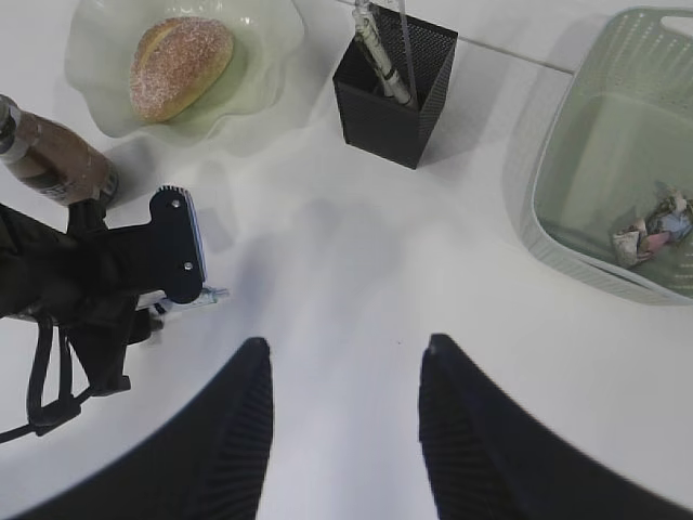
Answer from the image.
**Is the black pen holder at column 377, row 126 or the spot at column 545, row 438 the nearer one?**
The spot at column 545, row 438

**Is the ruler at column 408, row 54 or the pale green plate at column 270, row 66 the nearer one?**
The ruler

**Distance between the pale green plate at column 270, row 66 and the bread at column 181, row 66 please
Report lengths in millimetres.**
88 mm

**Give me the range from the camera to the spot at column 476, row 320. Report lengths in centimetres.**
44.4 cm

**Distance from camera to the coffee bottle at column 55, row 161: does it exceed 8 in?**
Yes

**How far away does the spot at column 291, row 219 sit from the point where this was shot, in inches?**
19.0 in

